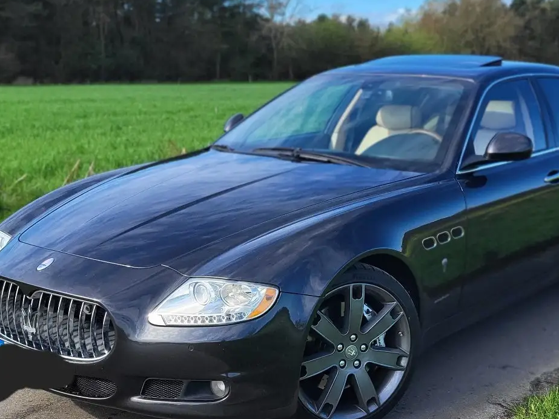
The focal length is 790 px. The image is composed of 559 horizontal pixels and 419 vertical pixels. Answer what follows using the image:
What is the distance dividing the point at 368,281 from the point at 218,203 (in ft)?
2.71

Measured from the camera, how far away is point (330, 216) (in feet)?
11.4

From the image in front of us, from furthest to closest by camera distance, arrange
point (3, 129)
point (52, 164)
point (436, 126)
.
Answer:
point (3, 129) → point (52, 164) → point (436, 126)

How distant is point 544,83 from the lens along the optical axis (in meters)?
5.08

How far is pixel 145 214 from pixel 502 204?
1.92 metres

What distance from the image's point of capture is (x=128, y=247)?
3381 millimetres

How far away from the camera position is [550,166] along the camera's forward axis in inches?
185

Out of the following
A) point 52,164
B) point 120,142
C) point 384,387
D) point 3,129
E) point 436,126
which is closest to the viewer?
point 384,387

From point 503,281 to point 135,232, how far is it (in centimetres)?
206

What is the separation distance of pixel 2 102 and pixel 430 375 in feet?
127

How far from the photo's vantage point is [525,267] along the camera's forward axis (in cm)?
447

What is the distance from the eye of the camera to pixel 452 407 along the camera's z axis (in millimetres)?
3764

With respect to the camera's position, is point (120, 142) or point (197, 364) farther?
point (120, 142)

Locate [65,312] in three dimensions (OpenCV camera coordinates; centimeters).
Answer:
(-86, 41, 323)

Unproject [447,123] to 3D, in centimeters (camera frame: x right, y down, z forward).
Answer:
(94, -48, 434)

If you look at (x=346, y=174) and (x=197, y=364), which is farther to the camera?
(x=346, y=174)

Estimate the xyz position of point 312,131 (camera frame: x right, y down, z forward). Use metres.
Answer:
(0.20, -0.48, 4.80)

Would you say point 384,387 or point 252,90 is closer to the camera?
point 384,387

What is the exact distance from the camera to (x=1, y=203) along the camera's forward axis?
28.1 feet

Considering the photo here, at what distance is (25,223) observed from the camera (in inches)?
157

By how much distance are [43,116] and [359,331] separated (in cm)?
2795

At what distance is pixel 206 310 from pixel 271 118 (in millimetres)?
2341

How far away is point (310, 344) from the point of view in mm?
3344
